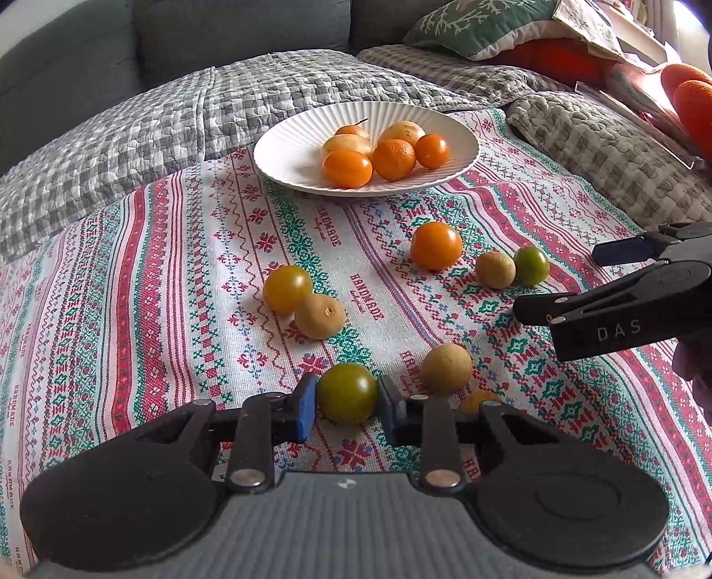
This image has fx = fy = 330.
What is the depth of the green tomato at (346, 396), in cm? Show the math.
Physical size ≈ 2.8 cm
Endpoints: (346, 362), (346, 423)
Size in pixels = 423 − 362 = 61 px
Distance = focal length × physical size / size in pixels = 330 × 2.8 / 61 = 15.1 cm
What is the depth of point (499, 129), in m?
0.364
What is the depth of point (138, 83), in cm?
59.8
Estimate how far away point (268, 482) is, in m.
0.060
